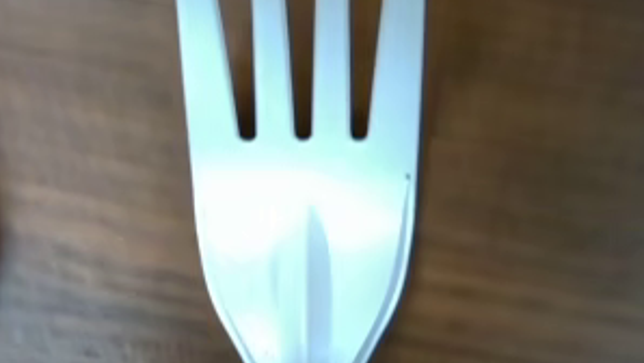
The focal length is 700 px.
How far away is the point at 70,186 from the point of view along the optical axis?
0.089 m

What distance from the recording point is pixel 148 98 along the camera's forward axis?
8.6 cm

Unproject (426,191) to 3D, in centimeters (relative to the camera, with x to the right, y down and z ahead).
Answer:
(1.3, 0.1, 8.9)

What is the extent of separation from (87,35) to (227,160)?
0.022m

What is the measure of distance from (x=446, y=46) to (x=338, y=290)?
32mm

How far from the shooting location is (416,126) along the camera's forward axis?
3.31 inches

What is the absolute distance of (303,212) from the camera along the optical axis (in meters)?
0.085

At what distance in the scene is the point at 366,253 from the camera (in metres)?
0.086

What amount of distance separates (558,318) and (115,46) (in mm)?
67

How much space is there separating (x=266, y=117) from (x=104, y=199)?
0.080ft

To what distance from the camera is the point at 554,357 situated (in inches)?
3.81

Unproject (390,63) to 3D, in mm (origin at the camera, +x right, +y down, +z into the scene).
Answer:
(8, -14, 82)

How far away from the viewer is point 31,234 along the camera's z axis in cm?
9.1

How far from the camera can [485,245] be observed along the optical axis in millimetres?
92

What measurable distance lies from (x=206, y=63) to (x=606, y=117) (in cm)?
4.9

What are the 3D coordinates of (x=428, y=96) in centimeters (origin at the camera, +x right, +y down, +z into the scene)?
(1.3, -1.0, 8.5)

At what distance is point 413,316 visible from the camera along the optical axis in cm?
9.5

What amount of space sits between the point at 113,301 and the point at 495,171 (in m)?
0.053
